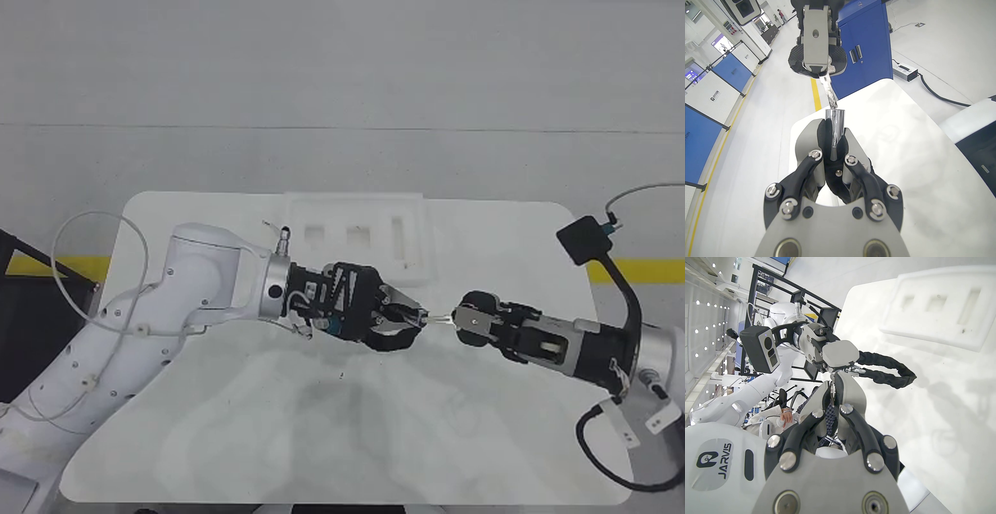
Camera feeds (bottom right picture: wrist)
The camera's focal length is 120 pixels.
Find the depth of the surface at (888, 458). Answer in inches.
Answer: 2.4 inches
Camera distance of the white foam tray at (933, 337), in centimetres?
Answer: 30.7 centimetres
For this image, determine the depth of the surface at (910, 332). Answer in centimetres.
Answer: 35.5 centimetres
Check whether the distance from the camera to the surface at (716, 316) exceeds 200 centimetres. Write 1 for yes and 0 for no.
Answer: 1
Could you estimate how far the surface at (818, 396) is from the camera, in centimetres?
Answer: 10.2 centimetres
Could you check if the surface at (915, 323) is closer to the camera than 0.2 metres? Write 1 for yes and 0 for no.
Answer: 0
